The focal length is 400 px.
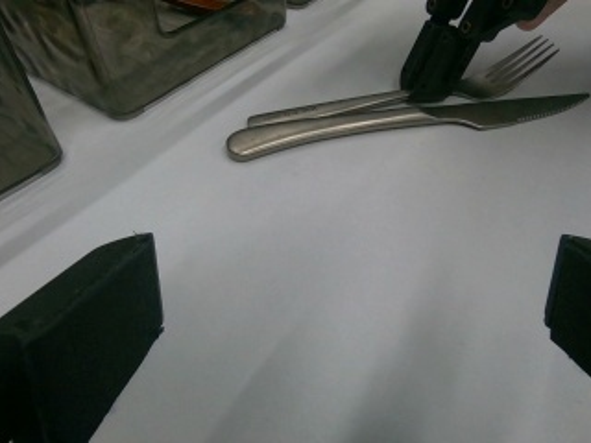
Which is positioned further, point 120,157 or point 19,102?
point 120,157

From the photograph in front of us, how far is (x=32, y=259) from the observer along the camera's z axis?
157 millimetres

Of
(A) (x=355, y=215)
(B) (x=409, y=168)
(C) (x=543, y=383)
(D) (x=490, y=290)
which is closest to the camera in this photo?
(C) (x=543, y=383)

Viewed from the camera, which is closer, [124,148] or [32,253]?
[32,253]

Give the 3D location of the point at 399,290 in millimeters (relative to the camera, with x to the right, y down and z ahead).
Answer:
(40, 27, 153)

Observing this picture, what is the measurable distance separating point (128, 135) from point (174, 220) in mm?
64

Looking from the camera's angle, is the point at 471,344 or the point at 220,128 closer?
the point at 471,344

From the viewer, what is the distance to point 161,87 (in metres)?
0.219

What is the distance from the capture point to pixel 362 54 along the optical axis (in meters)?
0.268

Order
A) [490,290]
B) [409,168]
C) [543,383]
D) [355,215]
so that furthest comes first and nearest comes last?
[409,168] → [355,215] → [490,290] → [543,383]

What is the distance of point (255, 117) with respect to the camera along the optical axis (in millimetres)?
214

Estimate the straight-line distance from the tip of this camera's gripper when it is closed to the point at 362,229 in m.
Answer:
0.060

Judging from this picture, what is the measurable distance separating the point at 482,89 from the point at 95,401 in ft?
0.838

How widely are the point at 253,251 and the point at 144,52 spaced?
11.8 centimetres

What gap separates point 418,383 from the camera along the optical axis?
13.0 cm

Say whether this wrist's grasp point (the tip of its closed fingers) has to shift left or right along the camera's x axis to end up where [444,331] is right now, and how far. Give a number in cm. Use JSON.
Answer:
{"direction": "right", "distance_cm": 3.8}

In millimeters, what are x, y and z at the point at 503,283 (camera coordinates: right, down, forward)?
(84, 25, 156)

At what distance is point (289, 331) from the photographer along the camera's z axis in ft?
0.463

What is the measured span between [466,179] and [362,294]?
87 mm

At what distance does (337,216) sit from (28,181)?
13.7cm

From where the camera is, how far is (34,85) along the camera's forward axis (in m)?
0.229

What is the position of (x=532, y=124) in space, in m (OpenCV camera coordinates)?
(0.138, -0.056, 0.224)

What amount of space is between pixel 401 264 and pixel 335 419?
65 mm

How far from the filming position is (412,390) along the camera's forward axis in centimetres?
12.9

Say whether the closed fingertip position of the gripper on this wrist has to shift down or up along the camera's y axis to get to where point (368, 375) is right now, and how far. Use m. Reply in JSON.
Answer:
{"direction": "down", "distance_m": 0.044}

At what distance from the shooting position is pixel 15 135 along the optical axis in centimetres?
16.8

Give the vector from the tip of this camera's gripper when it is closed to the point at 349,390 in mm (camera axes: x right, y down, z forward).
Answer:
(2, 47, 16)
